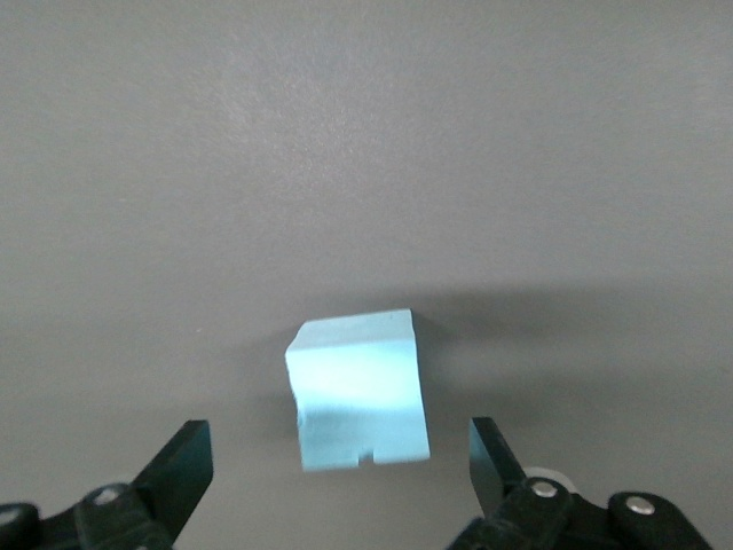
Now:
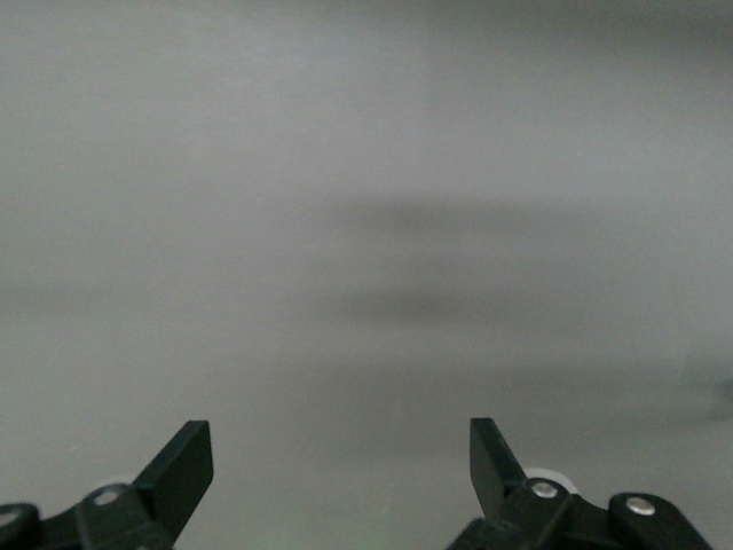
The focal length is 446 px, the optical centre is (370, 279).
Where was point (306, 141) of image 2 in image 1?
[419, 79]
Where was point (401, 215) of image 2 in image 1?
[597, 200]
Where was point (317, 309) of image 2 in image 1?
[449, 388]
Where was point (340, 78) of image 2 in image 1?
out of view
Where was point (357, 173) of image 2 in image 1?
[513, 129]
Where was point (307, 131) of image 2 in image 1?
[420, 61]
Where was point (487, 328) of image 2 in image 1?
out of view
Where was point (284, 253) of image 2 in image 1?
[386, 286]
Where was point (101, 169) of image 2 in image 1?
[78, 162]
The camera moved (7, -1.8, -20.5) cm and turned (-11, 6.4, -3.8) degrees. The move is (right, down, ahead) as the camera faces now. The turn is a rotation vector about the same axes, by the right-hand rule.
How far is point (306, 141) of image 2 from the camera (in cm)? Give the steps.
Match in image 1: (419, 79)
Lens distortion: small
With the camera's turn undone = (419, 79) rotated by (11, -6.4, 3.8) degrees = (389, -30)
Parallax in y = -30 - 141 = -171 px
Pixels from centre = -30 - 279 = -309 px
Depth = (focal length * move down - pixels from centre * move ahead) / parallax = (446 * (-1.8) - (-309) * (-20.5)) / (-171) = (-802.8 - 6334.5) / (-171) = -7137.3 / (-171) = 41.7 cm
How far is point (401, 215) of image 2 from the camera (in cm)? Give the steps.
Match in image 1: (597, 200)
Lens distortion: small
With the camera's turn undone = (597, 200) rotated by (11, -6.4, 3.8) degrees = (554, 128)
Parallax in x = 554 - 401 = 153 px
Pixels from centre = 554 - 370 = 184 px
Depth = (focal length * move right - pixels from centre * move ahead) / parallax = (446 * 7 - 184 * (-20.5)) / 153 = (3122 - (-3772)) / 153 = 6894 / 153 = 45.1 cm
